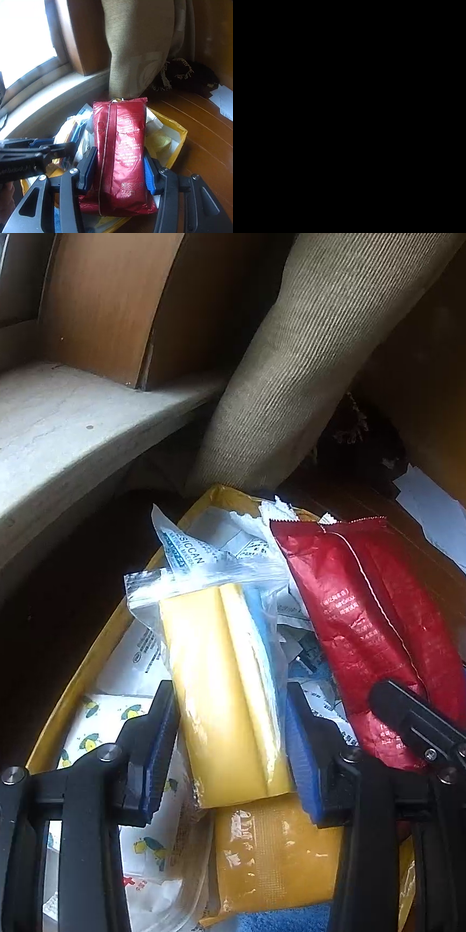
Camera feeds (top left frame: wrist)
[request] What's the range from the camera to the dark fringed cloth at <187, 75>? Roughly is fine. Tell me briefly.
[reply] The depth of the dark fringed cloth at <187, 75> is 12 in.
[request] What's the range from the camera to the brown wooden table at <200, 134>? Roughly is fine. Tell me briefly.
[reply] The depth of the brown wooden table at <200, 134> is 8 in.
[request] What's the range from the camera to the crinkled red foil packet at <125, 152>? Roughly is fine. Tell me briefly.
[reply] The depth of the crinkled red foil packet at <125, 152> is 4 in.
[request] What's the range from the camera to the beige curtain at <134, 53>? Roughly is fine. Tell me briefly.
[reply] The depth of the beige curtain at <134, 53> is 7 in.
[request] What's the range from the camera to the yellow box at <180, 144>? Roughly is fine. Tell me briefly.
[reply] The depth of the yellow box at <180, 144> is 6 in.
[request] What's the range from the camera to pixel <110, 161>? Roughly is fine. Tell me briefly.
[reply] The depth of pixel <110, 161> is 4 in.
